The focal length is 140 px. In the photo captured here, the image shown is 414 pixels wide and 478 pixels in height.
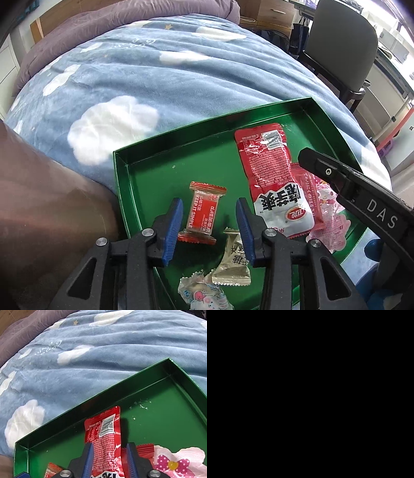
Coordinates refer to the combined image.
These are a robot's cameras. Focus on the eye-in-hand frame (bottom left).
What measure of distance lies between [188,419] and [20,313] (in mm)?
1737

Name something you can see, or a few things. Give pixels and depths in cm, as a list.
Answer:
- pink character packet (183, 467): 10.8 cm
- red-and-white packet (104, 463): 14.2 cm

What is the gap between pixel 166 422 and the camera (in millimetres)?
159

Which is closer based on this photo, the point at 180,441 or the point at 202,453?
the point at 202,453

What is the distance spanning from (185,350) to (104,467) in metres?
0.213

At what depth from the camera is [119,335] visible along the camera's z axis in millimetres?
331

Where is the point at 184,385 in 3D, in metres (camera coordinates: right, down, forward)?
(0.105, -0.013, 0.164)

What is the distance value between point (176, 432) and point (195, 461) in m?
0.046

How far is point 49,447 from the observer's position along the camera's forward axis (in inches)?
8.56

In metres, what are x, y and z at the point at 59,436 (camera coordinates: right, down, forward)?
(-0.073, 0.069, 0.220)

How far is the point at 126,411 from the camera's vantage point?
19.4 centimetres

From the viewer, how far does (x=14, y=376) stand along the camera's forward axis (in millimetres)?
530

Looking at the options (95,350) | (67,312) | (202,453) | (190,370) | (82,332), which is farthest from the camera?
(67,312)

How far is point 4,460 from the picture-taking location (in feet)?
0.666

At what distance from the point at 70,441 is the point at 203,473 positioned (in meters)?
0.183

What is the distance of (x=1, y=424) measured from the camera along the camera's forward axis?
0.345 meters

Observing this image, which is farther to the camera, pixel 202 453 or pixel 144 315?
pixel 144 315

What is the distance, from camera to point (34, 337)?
2.905ft
